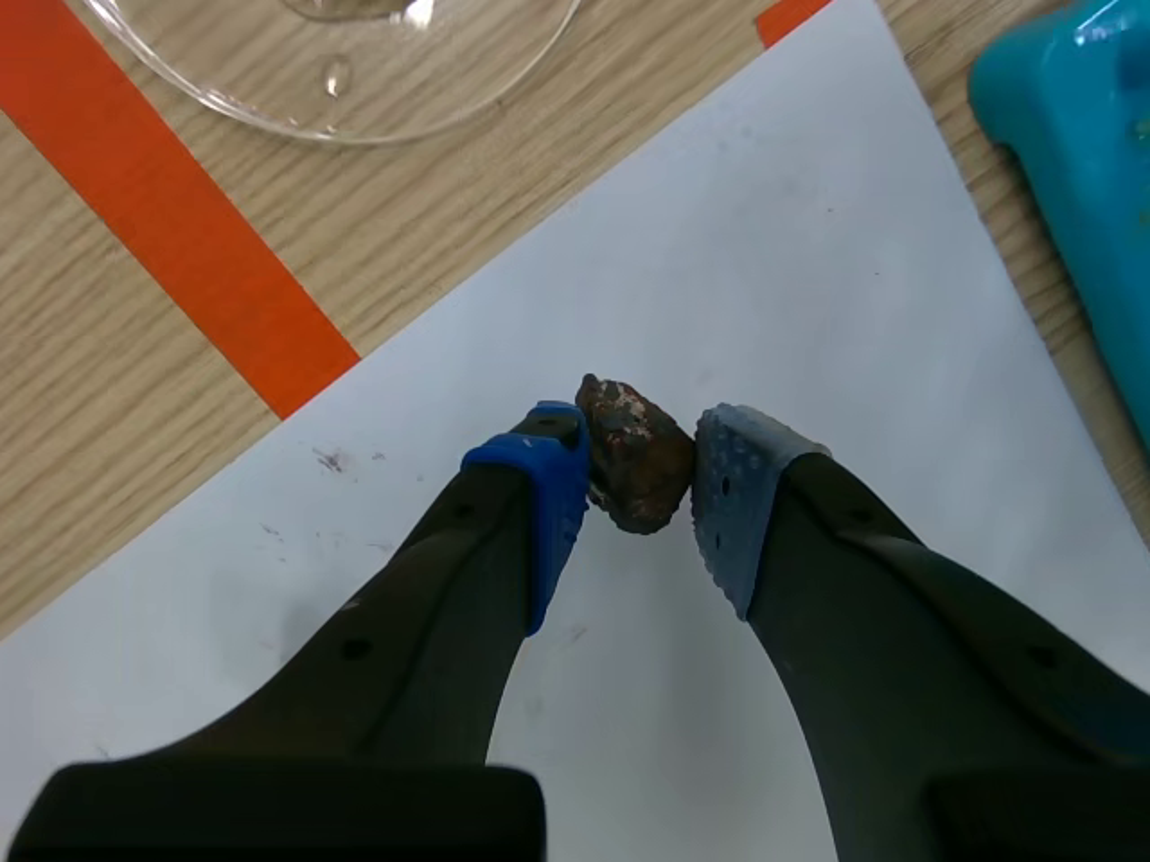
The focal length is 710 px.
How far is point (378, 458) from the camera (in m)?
0.142
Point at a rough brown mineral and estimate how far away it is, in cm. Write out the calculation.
Pixel: (640, 453)
Edge pixels: (628, 385), (652, 533)
Size in pixels = √((652 − 628)² + (533 − 385)²) = 150 px
Actual size ≈ 3.1 cm
Depth = focal length × actual size / size in pixels = 710 × 3.1 / 150 = 14.7 cm
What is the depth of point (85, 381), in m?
0.131
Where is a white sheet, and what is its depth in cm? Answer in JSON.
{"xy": [787, 259], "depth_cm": 14.2}
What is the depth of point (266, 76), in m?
0.122
